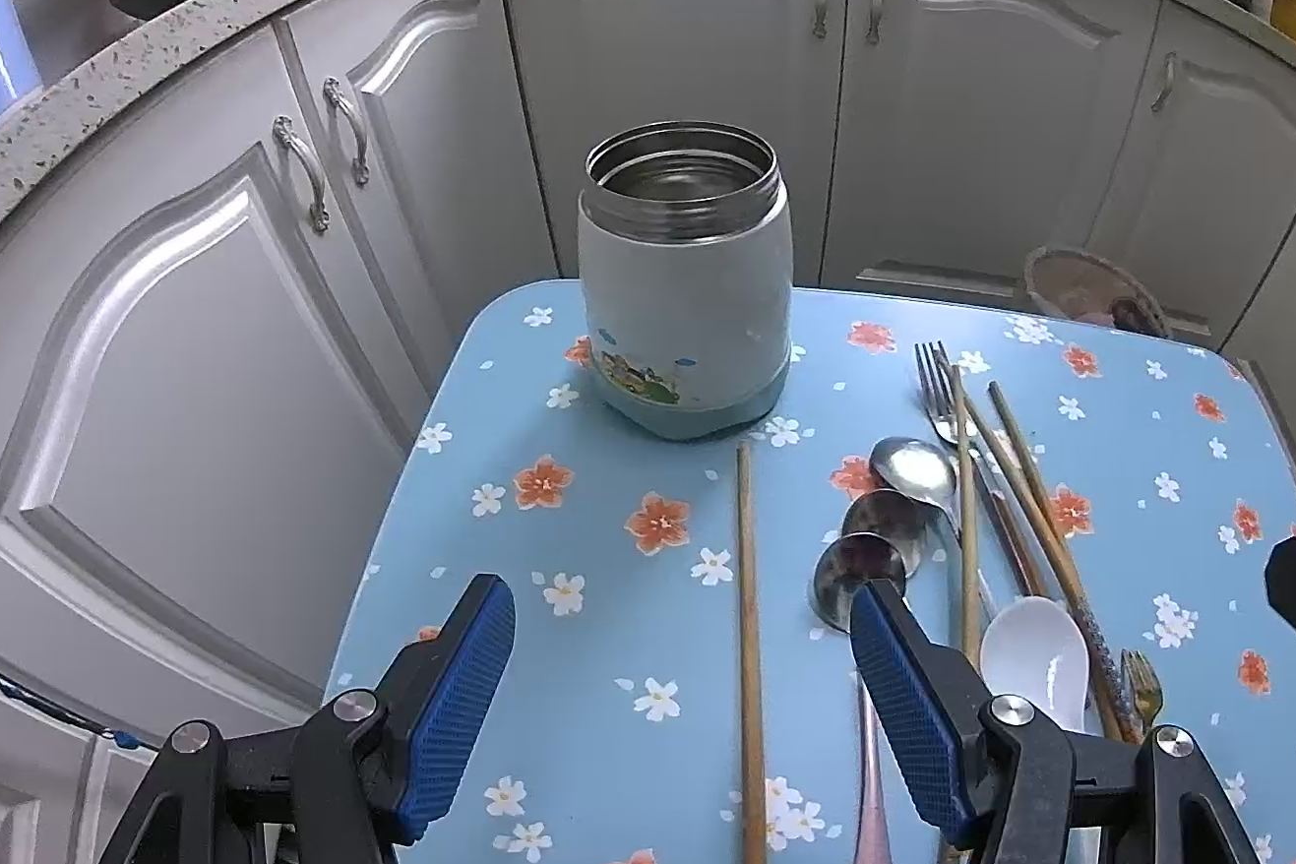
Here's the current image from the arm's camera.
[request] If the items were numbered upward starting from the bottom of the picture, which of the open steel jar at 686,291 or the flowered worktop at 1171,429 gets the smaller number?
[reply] the flowered worktop
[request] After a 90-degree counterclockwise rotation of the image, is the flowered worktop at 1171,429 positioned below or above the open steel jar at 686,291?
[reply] above
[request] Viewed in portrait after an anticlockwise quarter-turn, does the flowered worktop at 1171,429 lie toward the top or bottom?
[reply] top
